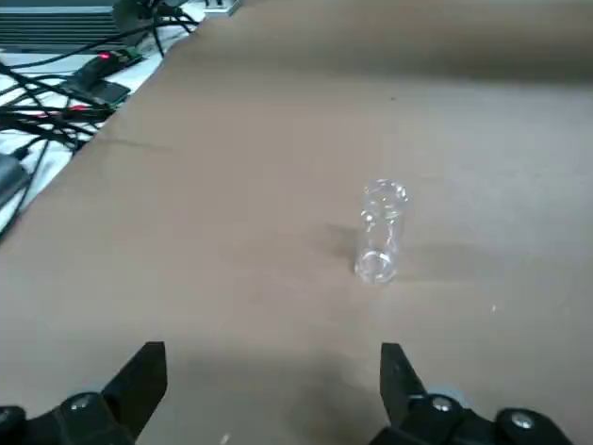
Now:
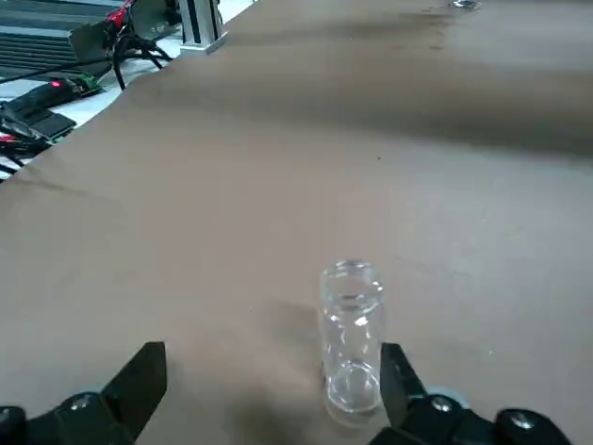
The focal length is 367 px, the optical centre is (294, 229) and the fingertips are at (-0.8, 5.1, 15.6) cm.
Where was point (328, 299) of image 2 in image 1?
[367, 204]
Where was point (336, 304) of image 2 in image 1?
[372, 208]
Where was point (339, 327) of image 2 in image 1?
[372, 225]
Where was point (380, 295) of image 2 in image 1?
[404, 206]
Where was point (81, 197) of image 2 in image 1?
[153, 149]
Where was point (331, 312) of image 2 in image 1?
[368, 213]
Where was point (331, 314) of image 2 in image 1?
[367, 214]
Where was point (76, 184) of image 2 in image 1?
[146, 139]
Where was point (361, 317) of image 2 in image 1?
[389, 220]
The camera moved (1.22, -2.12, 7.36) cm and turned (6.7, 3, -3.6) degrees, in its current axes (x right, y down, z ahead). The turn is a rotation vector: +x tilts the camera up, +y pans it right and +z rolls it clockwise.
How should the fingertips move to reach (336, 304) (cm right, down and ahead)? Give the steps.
In image 1: (372, 208)
Lens distortion: small
Without the rotation = (372, 208) rotated by (-6.7, -3, 3.6) degrees = (352, 255)
Parallax in y = 255 − 304 = -49 px
Pixels from centre = 255 − 229 = 26 px
Depth = (focal length × move down − pixels from centre × move ahead) / parallax = (367 × (-2.12) − 26 × 7.36) / (-49) = (-778.04 − 191.36) / (-49) = -969.4 / (-49) = 19.8 cm
Right of the camera = (x − centre x) × depth / focal length = (336 − 294) × 19.8 / 367 = 2.3 cm
Down from the camera = (y − centre y) × depth / focal length = (304 − 229) × 19.8 / 367 = 4.0 cm
Offset = (right, down, depth) − fingertips = (2.3, 4.0, 19.8) − (-0.8, 5.1, 15.6) = (3.1, -1.1, 4.2) cm
If I closed now, would that point be between the fingertips? no
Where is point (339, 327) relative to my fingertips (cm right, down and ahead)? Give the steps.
In image 1: (372, 225)
Lens distortion: small
Without the rotation = (372, 225) rotated by (-6.7, -3, 3.6) degrees = (351, 272)
Parallax in y = 272 − 327 = -55 px
Pixels from centre = 272 − 229 = 43 px
Depth = (focal length × move down − pixels from centre × move ahead) / parallax = (367 × (-2.12) − 43 × 7.36) / (-55) = (-778.04 − 316.48) / (-55) = -1094.52 / (-55) = 19.9 cm
Right of the camera = (x − centre x) × depth / focal length = (339 − 294) × 19.9 / 367 = 2.4 cm
Down from the camera = (y − centre y) × depth / focal length = (327 − 229) × 19.9 / 367 = 5.3 cm
Offset = (right, down, depth) − fingertips = (2.4, 5.3, 19.9) − (-0.8, 5.1, 15.6) = (3.2, 0.2, 4.3) cm
If I closed now, would that point be between the fingertips? no
